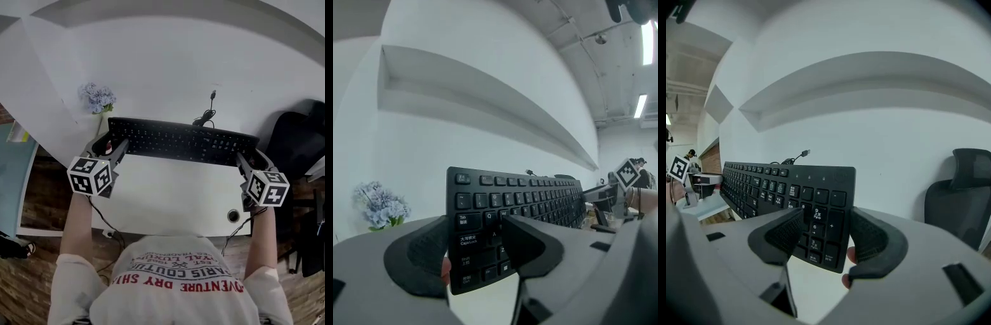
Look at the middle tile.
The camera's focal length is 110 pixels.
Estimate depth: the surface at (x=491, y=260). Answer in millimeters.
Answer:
Maybe 87 millimeters.
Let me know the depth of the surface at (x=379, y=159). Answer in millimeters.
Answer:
About 236 millimeters from the camera.
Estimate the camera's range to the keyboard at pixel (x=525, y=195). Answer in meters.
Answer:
Maybe 0.121 meters.
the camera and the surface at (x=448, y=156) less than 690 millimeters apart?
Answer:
Yes
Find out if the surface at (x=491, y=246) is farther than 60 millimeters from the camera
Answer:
Yes
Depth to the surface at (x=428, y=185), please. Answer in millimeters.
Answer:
Its depth is about 343 millimeters.
